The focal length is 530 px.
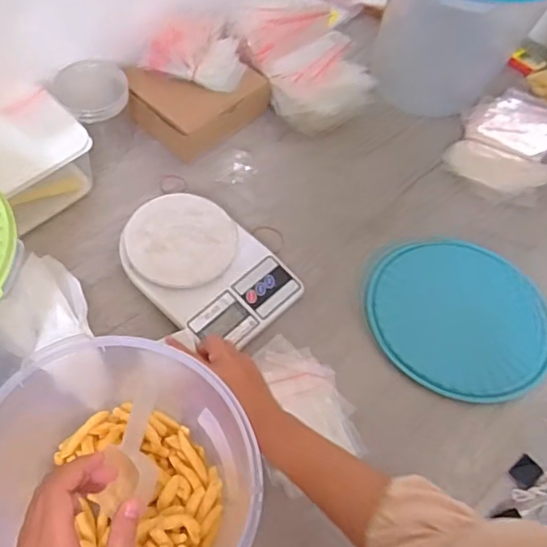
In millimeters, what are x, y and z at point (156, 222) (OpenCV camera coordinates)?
(-150, -62, 660)

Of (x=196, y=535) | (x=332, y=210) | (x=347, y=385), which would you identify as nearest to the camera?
(x=196, y=535)

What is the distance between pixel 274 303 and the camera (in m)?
0.648

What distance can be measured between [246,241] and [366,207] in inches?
7.78

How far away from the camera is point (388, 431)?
1.963ft

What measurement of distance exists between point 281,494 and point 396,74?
69.6 cm

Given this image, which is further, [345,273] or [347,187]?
[347,187]

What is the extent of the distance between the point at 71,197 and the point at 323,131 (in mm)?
365

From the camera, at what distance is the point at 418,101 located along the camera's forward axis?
3.127ft

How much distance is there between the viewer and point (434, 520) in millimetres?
378

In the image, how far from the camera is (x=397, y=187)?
80.1 cm

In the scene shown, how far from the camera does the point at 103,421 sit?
1.650ft

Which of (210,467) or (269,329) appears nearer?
(210,467)

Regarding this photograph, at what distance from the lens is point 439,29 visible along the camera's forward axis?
88.7 cm

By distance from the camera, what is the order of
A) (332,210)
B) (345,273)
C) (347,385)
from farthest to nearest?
(332,210)
(345,273)
(347,385)

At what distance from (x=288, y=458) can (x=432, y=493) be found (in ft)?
0.393

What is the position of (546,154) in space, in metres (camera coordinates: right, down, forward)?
(0.359, -0.157, 0.850)

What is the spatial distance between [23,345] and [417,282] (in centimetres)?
47.5

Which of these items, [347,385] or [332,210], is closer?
[347,385]

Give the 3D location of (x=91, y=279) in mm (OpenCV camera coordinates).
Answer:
(-230, 8, 636)

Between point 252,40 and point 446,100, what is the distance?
32.8 centimetres

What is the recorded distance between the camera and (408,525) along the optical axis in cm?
37.9

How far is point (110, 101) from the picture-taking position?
69.7 centimetres
